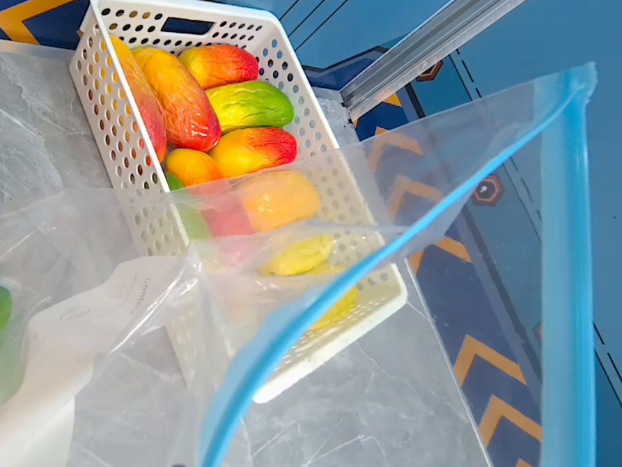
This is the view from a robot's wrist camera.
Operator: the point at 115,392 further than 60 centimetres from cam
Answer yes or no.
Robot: no
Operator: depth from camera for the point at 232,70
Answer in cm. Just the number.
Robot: 50.9
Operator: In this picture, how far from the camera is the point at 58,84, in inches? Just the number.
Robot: 15.5
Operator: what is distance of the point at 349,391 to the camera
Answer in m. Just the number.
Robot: 0.533
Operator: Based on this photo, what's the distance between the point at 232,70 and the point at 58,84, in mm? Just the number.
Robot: 191
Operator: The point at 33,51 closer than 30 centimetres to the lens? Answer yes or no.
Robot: no
